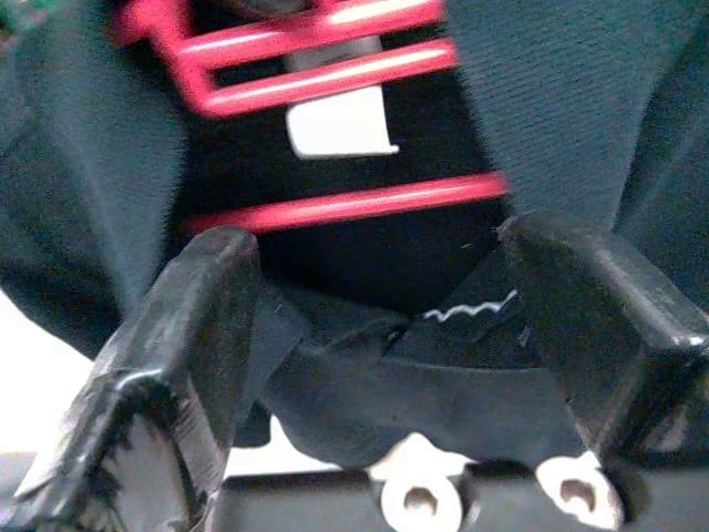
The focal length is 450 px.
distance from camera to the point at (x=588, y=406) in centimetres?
7.3 cm

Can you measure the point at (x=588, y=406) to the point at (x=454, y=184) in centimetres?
6.3 cm

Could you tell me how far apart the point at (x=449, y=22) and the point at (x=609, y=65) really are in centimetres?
3.6 cm

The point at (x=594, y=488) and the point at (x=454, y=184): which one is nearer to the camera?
The point at (x=594, y=488)

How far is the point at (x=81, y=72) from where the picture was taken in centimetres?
10.4 cm

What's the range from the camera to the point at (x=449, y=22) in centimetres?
8.0 cm

